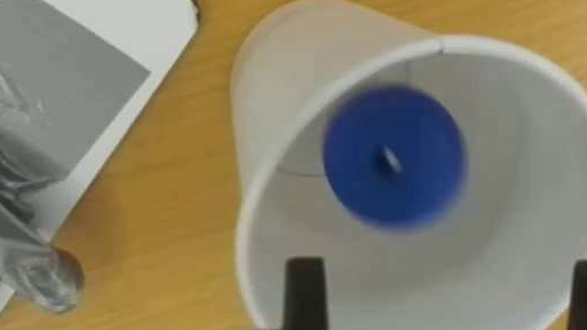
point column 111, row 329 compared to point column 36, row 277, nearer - point column 36, row 277
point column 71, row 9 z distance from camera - 24.8 cm
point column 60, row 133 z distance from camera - 26.1 cm
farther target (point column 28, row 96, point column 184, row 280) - point column 184, row 280
